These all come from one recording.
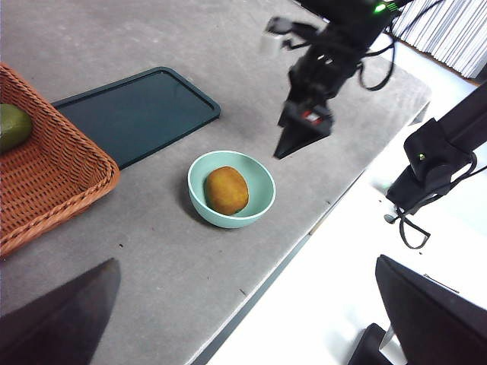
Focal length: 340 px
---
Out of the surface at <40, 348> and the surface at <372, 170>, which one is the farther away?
The surface at <372, 170>
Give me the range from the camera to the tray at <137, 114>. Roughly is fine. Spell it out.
Fifty-eight centimetres
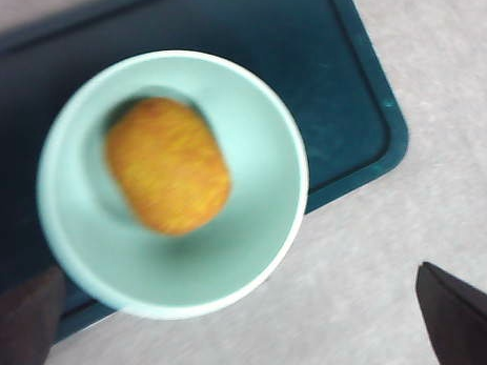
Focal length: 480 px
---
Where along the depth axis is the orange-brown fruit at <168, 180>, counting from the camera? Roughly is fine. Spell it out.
Twenty-three centimetres
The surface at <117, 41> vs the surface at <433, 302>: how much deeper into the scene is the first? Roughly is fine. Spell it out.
Sixteen centimetres
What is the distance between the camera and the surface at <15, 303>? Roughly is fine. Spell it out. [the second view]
Ten centimetres
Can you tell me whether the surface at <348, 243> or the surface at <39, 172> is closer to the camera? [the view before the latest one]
The surface at <39, 172>
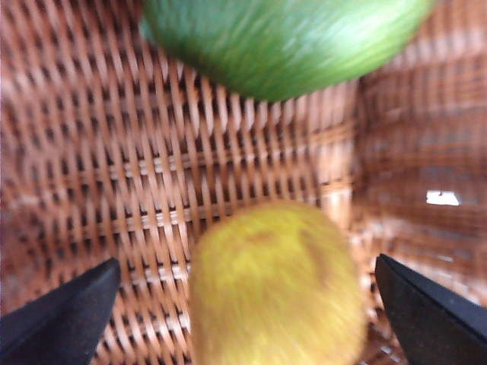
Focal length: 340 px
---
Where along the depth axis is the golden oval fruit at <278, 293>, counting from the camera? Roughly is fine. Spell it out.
Nine centimetres
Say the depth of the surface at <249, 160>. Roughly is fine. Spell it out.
Fourteen centimetres
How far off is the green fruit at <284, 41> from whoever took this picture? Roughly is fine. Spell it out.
Nine centimetres
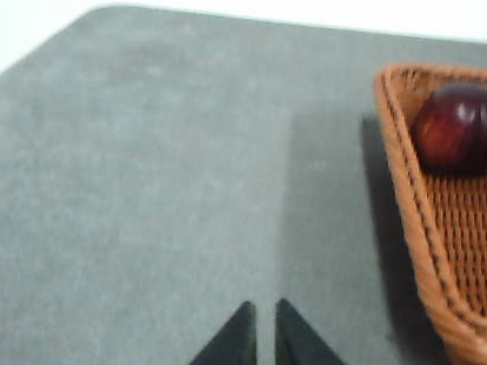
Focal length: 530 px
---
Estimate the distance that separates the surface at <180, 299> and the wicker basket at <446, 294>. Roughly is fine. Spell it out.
Fourteen centimetres
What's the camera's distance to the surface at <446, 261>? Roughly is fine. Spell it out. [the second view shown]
Thirty-one centimetres
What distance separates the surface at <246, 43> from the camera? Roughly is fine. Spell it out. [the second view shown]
Twenty-nine centimetres
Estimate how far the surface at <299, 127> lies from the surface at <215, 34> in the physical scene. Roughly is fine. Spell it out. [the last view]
Twenty-five centimetres
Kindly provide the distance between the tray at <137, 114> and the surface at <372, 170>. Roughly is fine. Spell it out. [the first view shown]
Forty-three centimetres
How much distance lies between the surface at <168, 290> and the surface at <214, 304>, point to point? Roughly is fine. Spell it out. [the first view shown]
Six centimetres
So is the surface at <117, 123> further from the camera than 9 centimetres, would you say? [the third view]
Yes
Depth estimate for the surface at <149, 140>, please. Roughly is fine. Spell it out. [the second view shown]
Twenty-three centimetres
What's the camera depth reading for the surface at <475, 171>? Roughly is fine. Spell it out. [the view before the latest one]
Ten centimetres
